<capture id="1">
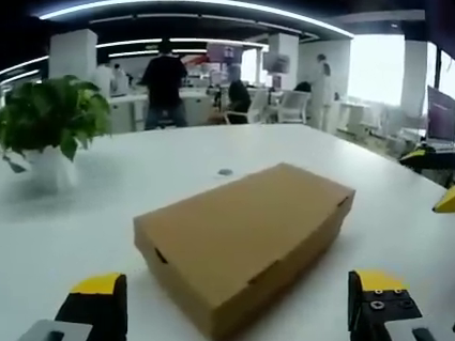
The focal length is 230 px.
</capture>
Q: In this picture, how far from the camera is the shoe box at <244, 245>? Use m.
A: 0.22
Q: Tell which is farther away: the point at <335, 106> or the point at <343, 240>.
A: point at <335, 106>
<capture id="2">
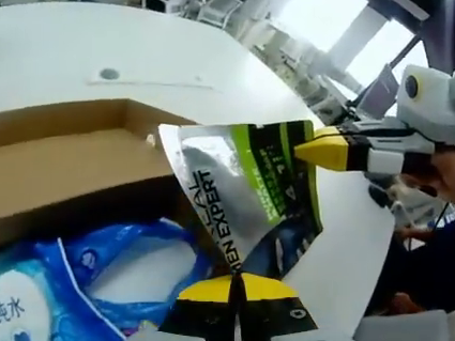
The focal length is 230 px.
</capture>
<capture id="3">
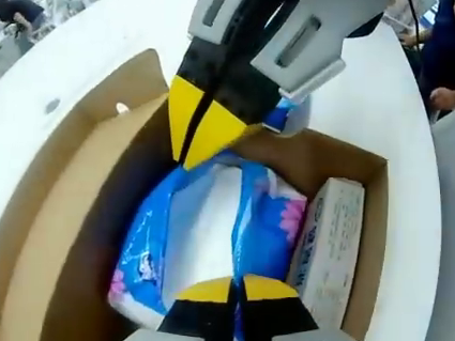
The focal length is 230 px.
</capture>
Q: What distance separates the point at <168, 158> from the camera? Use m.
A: 0.16
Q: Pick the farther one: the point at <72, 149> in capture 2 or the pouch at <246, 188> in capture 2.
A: point at <72, 149> in capture 2
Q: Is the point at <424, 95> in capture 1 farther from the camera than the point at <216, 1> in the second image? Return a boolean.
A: true
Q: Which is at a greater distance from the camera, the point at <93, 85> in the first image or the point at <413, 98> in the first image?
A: point at <413, 98> in the first image
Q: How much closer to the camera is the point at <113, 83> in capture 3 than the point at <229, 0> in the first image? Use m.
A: 3.28
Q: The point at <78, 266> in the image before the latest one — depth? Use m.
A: 0.13
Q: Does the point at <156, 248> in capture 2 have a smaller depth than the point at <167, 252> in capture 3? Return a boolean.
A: false
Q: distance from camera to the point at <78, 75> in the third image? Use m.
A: 0.33
